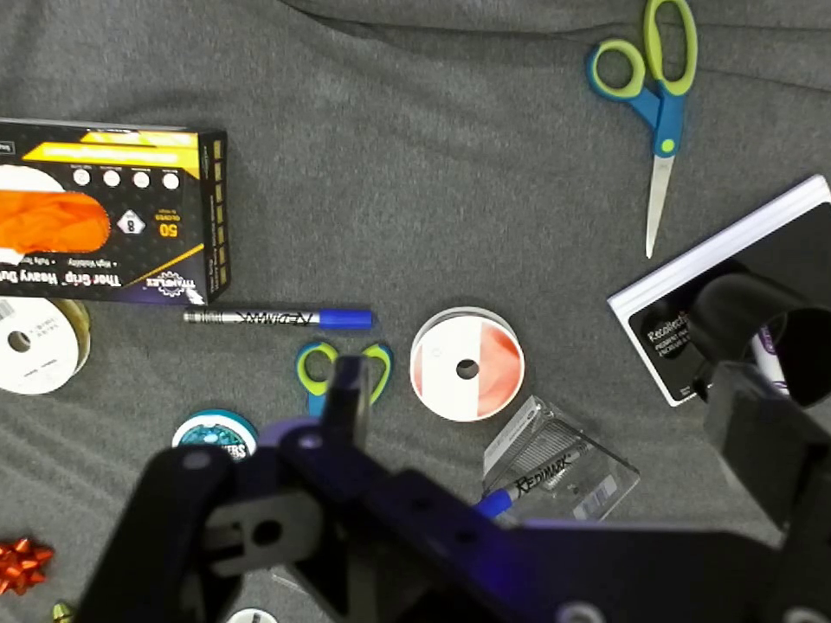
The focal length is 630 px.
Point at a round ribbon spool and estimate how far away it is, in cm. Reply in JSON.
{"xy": [487, 368], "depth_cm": 56.2}
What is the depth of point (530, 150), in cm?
52.1
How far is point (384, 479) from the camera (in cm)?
9.8
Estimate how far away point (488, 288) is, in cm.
56.2
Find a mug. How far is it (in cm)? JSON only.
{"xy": [738, 315], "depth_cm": 48.6}
